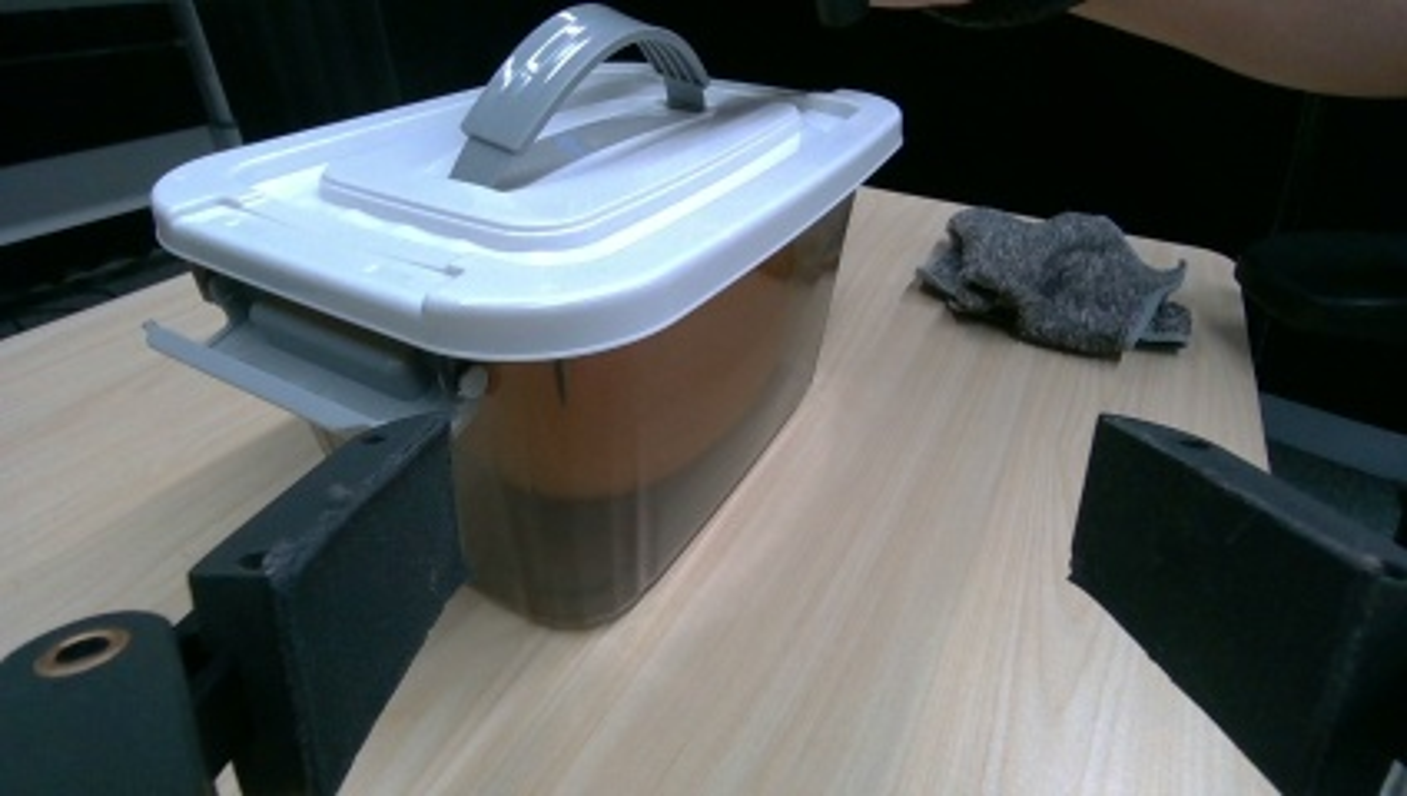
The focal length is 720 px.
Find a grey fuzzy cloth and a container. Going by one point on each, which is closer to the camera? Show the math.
Grey fuzzy cloth: at (1046, 276), depth ≈ 41.6 cm
Container: at (529, 253), depth ≈ 18.0 cm
Compare the depths: 18.0 < 41.6
Answer: container
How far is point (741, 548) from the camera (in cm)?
27.3
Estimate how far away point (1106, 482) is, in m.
0.09
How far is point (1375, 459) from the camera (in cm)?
129.0
